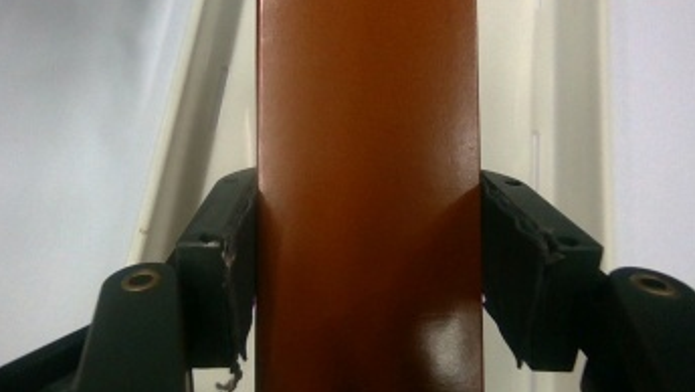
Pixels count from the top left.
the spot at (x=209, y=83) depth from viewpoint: 21 centimeters
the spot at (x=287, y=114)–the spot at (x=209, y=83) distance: 15 centimeters
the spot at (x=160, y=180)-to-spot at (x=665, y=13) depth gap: 12 centimeters
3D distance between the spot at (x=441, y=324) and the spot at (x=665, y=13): 32 centimeters
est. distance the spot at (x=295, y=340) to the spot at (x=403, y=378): 2 centimeters
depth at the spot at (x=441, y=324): 8 centimeters
